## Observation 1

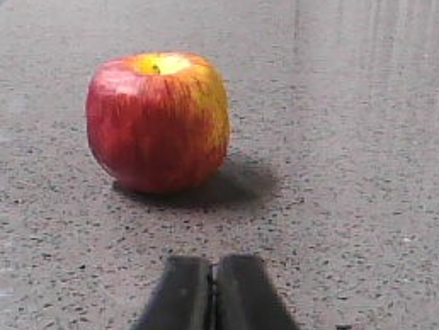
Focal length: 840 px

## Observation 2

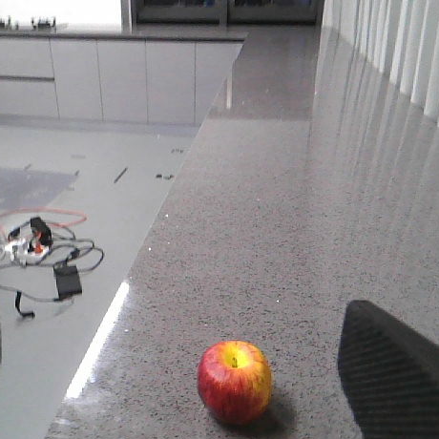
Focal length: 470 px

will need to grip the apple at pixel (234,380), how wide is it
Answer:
6.9cm
